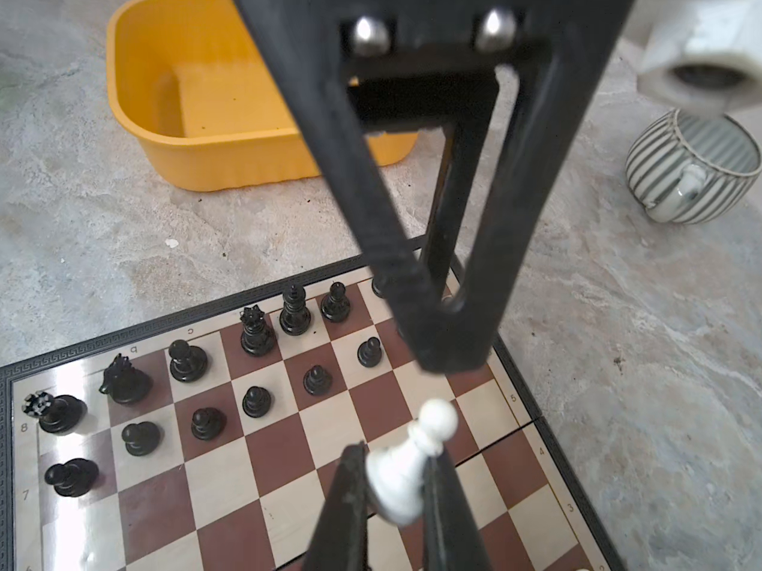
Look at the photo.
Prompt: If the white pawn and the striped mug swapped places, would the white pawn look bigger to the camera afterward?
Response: No

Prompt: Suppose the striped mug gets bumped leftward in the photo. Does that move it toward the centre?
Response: Yes

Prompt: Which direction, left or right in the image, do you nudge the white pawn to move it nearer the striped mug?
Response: Right

